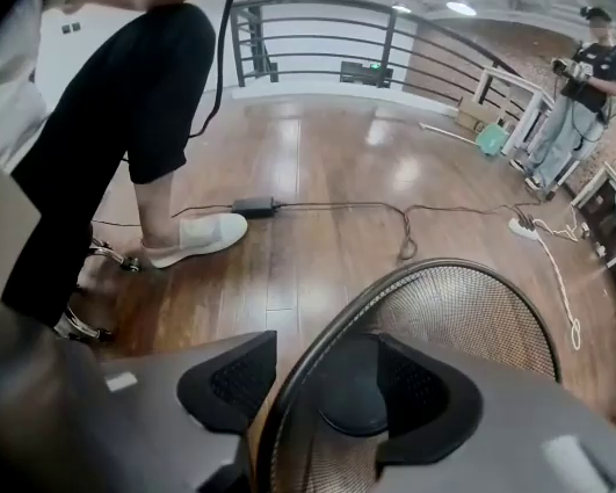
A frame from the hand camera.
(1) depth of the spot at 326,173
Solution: Maybe 50.4 centimetres.
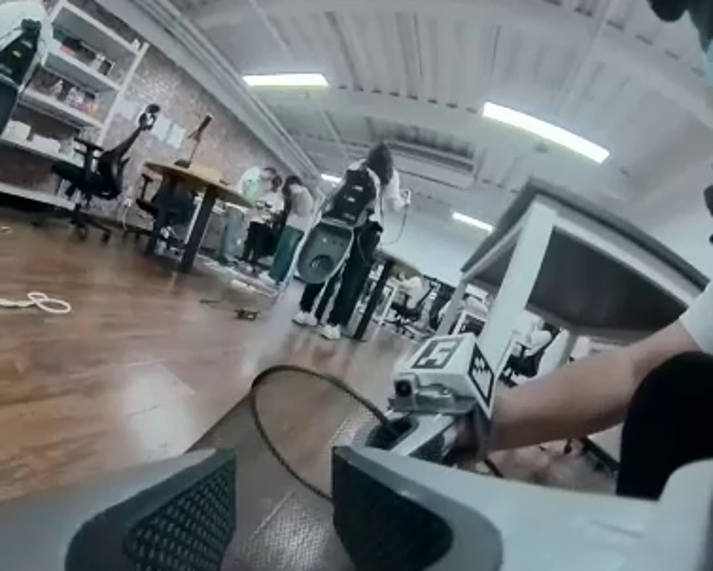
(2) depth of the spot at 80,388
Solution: Maybe 37.1 centimetres.
